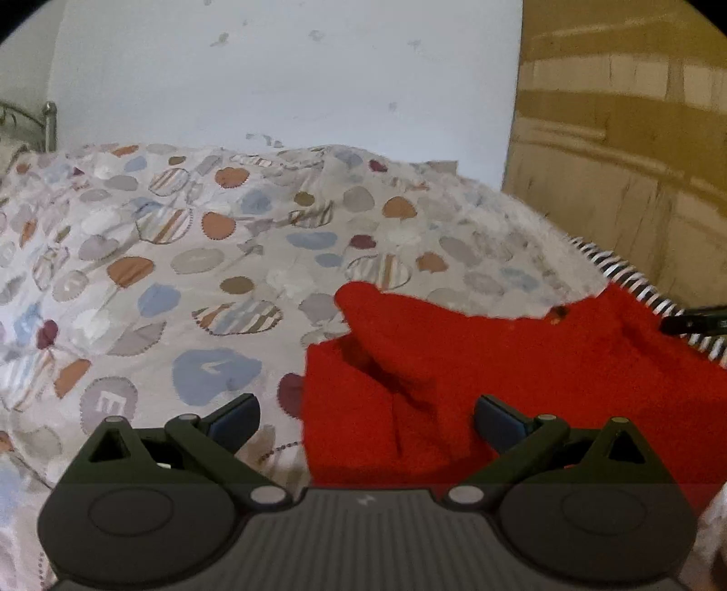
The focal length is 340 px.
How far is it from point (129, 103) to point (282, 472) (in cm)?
163.3

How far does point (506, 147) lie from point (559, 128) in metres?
0.383

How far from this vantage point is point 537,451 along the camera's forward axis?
7.5 centimetres

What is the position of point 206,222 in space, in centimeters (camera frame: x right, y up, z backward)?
(-22.5, 12.9, -41.8)

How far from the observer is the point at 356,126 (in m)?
1.265

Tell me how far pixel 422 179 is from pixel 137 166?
1.916 feet

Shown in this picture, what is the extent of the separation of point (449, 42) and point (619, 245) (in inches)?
44.43

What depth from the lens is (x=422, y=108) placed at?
4.147 ft

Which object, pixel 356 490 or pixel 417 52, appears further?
pixel 417 52

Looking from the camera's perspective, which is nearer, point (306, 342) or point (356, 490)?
point (356, 490)

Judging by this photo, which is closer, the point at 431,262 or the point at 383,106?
the point at 431,262

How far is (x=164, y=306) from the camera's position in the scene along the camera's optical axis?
0.942 feet

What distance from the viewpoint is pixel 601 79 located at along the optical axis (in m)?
0.743

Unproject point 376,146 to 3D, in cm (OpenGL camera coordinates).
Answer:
(3.7, 73.2, -132.4)

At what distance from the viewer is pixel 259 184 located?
49.4 cm

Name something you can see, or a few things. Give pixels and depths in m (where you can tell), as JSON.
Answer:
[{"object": "white wall", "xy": [296, 82], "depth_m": 1.119}, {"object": "patterned bedspread", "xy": [159, 273], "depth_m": 0.331}, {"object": "small red knitted garment", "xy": [500, 364]}, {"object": "wooden wardrobe", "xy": [627, 159], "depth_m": 0.747}]

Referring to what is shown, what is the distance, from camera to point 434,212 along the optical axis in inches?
22.25

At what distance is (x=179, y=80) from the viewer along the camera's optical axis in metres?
0.989
